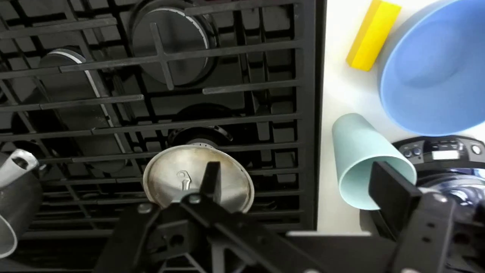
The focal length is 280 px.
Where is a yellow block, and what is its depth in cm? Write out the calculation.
Position in the image: (373, 35)
Edges: (359, 29), (385, 40)
Size in the image = sqrt((385 - 359)^2 + (40 - 29)^2) = 28 px
Actual size: about 3.7 cm
Distance = focal length * actual size / size in the image = 280 * 3.7 / 28 = 37.0 cm
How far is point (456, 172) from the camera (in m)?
0.41
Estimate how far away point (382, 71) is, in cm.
35.6
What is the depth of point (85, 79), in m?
0.42
